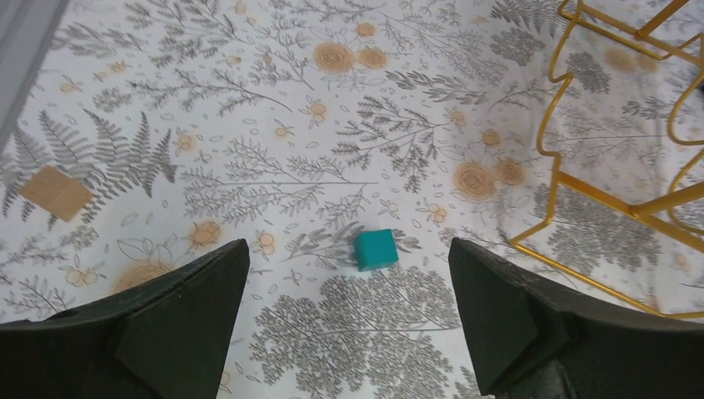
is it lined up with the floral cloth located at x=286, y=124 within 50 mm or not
no
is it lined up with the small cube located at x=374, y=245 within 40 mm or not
no
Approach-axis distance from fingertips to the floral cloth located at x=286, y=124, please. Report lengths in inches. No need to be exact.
Approx. 7 in.
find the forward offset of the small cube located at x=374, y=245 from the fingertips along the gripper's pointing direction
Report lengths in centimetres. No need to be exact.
Around 6 cm to go.
